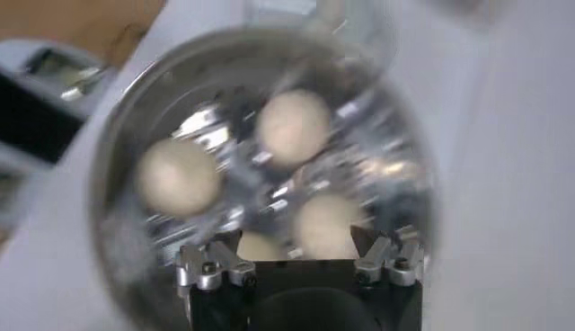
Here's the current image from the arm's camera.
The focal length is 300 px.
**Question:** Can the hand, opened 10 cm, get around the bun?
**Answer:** yes

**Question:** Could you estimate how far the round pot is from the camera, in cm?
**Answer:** about 26.3 cm

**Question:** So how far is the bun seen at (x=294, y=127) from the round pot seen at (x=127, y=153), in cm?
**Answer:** about 15.4 cm

